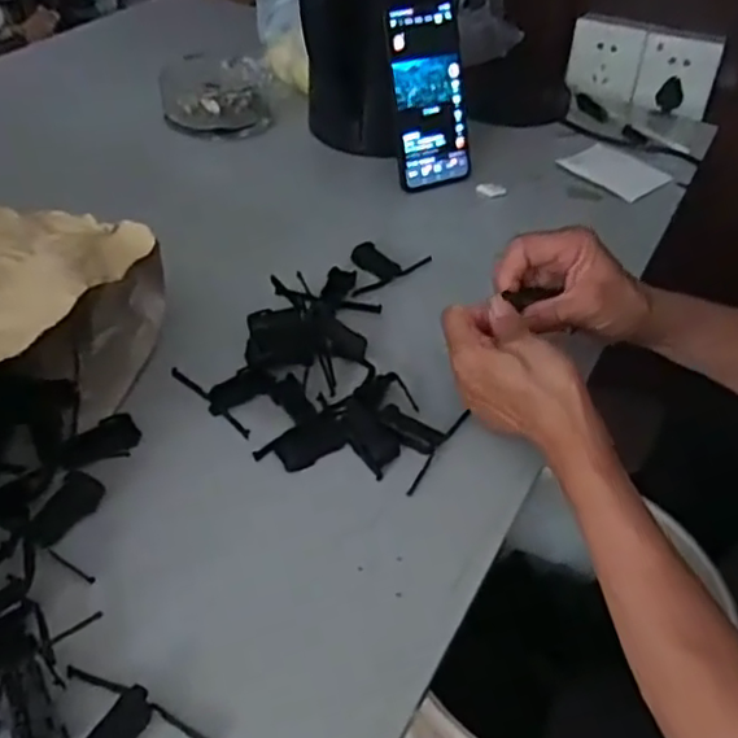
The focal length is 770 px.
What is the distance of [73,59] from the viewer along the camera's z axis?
822 mm

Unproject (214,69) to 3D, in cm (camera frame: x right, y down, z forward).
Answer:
(-17.5, -33.9, 88.6)

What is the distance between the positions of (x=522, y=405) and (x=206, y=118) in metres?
0.542

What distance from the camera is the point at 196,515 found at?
458 mm

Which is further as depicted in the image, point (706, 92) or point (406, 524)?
point (706, 92)

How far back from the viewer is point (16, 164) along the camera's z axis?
2.639 feet

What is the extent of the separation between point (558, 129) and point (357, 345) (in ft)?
1.467

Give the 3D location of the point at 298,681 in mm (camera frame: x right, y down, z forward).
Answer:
(-35, 155, 379)

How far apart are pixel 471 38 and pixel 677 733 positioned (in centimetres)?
84.3

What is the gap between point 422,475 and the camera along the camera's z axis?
1.596 feet

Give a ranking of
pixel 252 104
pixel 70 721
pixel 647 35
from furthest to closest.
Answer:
pixel 647 35 > pixel 252 104 > pixel 70 721

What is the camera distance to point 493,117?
105.5cm

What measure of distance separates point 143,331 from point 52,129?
0.377 metres

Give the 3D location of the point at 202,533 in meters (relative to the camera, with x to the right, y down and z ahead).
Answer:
(-0.097, 0.096, 0.450)

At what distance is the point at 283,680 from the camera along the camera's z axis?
38.0 centimetres

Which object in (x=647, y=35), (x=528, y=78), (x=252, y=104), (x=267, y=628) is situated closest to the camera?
(x=267, y=628)

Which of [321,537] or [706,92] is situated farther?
[706,92]

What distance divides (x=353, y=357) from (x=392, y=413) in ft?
0.232

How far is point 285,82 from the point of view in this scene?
2.985 feet

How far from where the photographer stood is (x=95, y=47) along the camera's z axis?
83.5cm

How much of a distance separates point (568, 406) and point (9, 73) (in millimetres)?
669

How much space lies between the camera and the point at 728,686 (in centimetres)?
37.9

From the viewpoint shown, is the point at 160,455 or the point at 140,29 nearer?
the point at 160,455
